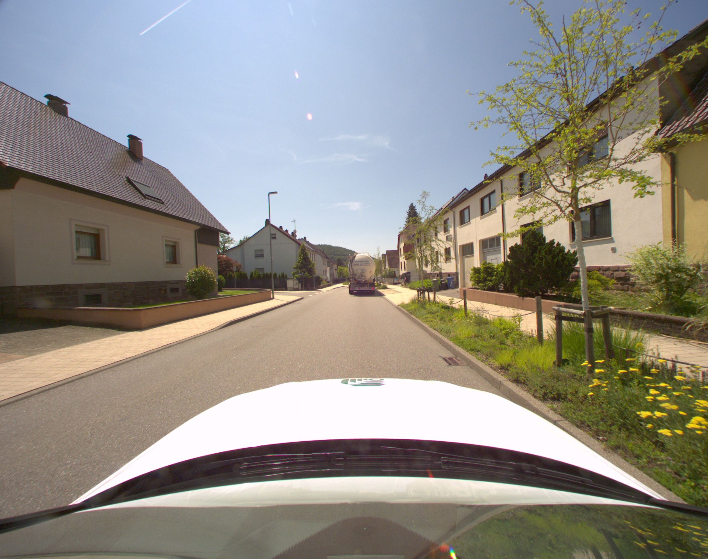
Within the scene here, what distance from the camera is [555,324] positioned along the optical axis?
145 inches

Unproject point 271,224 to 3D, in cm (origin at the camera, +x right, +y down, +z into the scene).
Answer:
(-1405, -843, 4237)

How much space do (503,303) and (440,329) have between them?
551 cm

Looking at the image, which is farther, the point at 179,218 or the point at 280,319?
the point at 179,218

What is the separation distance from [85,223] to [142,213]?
2.78 meters

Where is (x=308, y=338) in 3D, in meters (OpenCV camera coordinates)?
(-1.32, 1.58, 6.99)

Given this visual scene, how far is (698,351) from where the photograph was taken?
4225 millimetres

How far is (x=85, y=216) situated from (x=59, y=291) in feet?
9.70

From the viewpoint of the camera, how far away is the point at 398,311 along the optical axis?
12201 millimetres

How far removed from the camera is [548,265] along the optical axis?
889 cm

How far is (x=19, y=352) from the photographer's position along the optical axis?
559cm

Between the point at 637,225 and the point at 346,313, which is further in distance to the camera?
the point at 346,313

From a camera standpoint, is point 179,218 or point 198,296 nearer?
point 198,296

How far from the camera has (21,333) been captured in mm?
6737

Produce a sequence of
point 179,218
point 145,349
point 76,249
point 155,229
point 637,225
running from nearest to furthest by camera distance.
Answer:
point 145,349 < point 637,225 < point 76,249 < point 155,229 < point 179,218

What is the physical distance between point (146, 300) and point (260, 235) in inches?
1233

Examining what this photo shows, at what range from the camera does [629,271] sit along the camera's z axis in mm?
6103

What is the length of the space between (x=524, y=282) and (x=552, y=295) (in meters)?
1.44

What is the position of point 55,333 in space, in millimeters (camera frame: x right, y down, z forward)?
(-8058, 1445, 7021)

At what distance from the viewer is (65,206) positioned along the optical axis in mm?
9528

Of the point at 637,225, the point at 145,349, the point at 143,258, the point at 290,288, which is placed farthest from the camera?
the point at 290,288

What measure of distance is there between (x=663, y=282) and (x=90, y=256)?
18409 mm

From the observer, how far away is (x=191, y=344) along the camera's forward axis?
6662 mm
